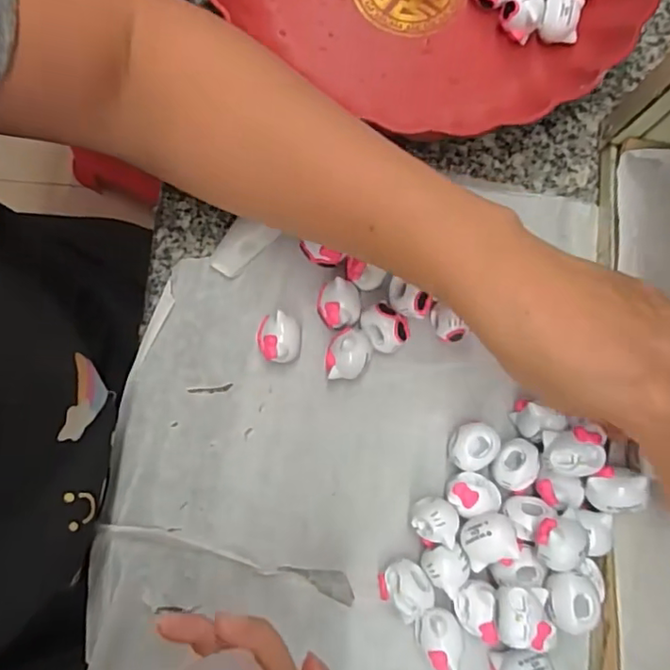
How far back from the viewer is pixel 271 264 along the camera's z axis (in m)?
0.314

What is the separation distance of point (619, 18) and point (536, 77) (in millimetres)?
48

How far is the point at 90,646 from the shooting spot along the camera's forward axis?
273 millimetres

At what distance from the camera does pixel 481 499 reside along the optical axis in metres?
0.282

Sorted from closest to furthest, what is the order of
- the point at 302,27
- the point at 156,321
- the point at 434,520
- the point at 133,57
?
the point at 133,57 < the point at 434,520 < the point at 156,321 < the point at 302,27

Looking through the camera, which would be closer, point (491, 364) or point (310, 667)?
point (310, 667)

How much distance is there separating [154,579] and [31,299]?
14.8 centimetres

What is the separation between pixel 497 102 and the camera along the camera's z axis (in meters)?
0.344

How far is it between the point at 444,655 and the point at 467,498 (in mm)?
69

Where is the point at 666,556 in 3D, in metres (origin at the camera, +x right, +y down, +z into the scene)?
(0.155, 0.104, 0.292)

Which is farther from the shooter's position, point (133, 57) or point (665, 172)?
point (665, 172)

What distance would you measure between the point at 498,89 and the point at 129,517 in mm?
313

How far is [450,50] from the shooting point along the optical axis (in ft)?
1.144

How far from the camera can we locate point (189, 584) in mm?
281

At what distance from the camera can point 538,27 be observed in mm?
340

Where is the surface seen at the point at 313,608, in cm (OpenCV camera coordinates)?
(-1.1, 13.0, 28.0)

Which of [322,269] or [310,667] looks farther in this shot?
[322,269]

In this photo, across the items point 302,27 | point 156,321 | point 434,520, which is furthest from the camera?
point 302,27

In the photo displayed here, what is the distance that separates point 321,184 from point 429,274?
0.059m

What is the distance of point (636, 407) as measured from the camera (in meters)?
0.227

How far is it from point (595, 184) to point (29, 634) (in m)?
0.432

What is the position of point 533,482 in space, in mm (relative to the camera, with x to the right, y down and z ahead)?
(95, 72, 293)

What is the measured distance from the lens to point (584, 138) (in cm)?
34.6
